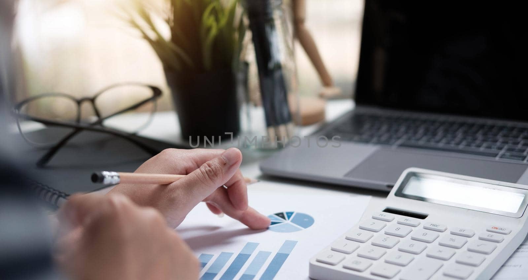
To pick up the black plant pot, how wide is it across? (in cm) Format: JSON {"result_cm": 9.5}
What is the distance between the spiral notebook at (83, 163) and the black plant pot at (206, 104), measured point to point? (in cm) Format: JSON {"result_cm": 15.3}
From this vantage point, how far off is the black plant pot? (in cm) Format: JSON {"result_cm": 79.3}
